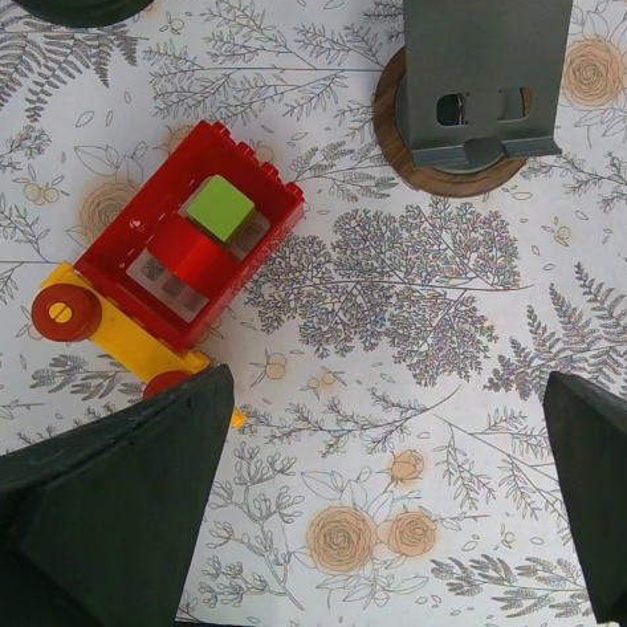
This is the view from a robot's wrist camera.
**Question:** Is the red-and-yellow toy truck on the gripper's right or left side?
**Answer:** Left, no doubt.

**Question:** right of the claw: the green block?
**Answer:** no

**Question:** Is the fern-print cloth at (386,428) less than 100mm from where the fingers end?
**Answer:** no

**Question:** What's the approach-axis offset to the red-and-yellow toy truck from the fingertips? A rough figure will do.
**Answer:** Roughly 130mm ahead of the tips.

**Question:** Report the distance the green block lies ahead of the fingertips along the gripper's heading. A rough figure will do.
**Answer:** 145mm more.

